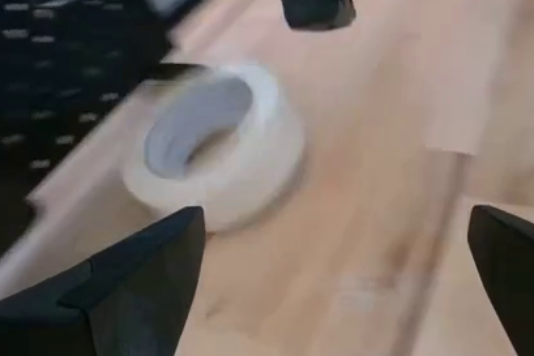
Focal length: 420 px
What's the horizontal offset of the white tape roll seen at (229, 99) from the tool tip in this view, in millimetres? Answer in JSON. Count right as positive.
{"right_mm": -68}
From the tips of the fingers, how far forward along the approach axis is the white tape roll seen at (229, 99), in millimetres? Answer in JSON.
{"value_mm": 224}
